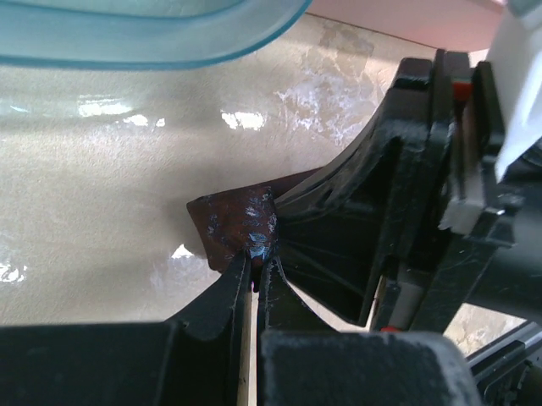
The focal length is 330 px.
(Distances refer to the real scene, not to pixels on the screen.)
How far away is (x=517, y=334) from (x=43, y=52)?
1.910 ft

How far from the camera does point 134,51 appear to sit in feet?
0.29

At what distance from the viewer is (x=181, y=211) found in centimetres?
18.0

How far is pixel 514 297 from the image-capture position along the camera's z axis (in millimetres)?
100

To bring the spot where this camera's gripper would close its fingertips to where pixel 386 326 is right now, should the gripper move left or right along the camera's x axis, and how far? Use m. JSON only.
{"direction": "right", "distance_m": 0.050}

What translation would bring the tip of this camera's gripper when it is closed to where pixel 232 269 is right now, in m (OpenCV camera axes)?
(-0.008, -0.001, -0.028)

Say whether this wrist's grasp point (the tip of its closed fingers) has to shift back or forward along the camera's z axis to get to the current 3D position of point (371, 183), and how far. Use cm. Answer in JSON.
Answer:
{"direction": "back", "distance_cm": 4.4}

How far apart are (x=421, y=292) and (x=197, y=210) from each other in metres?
0.09

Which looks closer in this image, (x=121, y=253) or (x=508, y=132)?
(x=508, y=132)

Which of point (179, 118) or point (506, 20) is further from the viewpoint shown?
point (179, 118)

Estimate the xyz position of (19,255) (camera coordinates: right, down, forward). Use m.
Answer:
(-0.113, 0.022, 0.143)

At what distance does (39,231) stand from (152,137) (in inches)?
2.63

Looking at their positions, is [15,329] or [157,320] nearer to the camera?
[15,329]

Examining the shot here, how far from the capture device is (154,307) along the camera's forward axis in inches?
7.03

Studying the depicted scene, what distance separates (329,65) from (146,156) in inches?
5.33

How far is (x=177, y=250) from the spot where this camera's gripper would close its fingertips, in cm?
5.7

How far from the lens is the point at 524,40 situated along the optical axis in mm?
75

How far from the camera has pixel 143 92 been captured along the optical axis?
16.2cm

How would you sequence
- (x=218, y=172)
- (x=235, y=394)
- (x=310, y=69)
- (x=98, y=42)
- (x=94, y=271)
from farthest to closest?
(x=310, y=69), (x=218, y=172), (x=94, y=271), (x=98, y=42), (x=235, y=394)

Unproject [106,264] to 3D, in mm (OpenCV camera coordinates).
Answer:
(-85, 29, 163)

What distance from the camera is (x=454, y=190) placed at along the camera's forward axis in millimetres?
72

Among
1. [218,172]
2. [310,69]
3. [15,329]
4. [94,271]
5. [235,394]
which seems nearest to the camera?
[15,329]

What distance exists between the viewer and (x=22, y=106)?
138 mm

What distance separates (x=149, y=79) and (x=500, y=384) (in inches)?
20.45

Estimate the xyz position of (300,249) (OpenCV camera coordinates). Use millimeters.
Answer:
(11, 20, 148)

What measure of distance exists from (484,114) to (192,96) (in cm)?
13.9

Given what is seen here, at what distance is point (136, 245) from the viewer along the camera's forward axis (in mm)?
170
